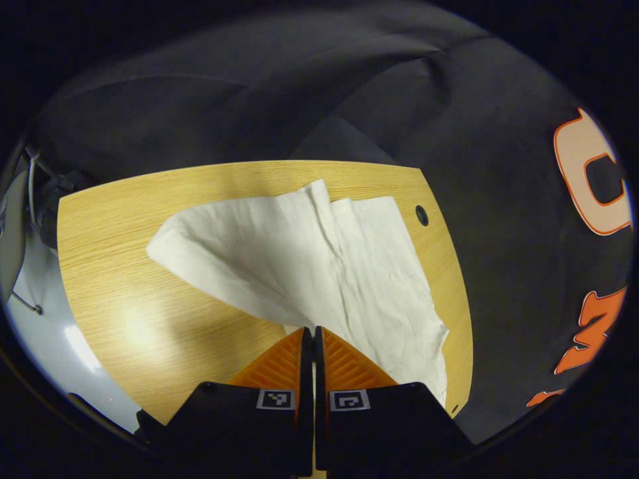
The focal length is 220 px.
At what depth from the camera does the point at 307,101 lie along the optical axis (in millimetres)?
428

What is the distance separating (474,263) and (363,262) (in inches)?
17.65

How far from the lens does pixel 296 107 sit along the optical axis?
444 millimetres

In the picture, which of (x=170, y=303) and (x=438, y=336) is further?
(x=438, y=336)

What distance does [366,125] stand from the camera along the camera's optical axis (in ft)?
1.64

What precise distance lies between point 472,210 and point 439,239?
142mm

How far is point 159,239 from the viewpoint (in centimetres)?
16.6

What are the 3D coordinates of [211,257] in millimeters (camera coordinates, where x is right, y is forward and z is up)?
(-103, 185, -20)

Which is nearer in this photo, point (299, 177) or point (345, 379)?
point (345, 379)

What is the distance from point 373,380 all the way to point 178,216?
0.22 metres

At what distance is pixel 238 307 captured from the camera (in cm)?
19.1

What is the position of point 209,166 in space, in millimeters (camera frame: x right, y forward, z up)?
(-131, 217, 100)

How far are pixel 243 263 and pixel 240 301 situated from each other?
0.04 metres

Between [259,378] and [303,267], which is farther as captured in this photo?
[303,267]

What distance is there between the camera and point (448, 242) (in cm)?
54.6

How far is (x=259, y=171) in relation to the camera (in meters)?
0.25

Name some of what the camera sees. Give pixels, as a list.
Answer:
- wooden table (114, 267)

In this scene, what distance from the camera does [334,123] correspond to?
0.51m
